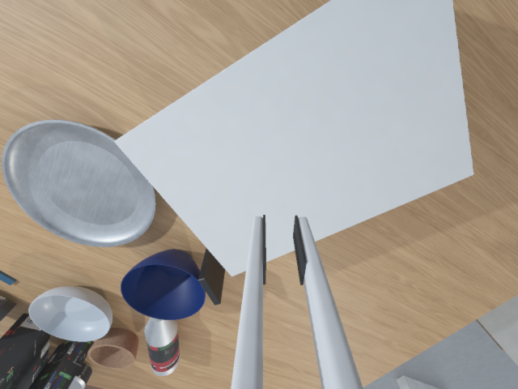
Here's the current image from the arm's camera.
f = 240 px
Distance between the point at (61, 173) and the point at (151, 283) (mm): 200 mm
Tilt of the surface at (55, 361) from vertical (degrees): 0°
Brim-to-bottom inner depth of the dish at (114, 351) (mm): 30 mm
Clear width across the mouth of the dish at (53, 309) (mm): 123 mm
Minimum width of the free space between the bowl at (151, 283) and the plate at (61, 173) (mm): 31 mm
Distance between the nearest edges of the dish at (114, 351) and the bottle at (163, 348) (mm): 27 mm
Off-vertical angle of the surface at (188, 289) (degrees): 30°
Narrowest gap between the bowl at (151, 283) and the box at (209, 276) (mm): 6 mm
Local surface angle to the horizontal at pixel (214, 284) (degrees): 90°
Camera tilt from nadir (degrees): 29°
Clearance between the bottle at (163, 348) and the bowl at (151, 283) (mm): 30 mm
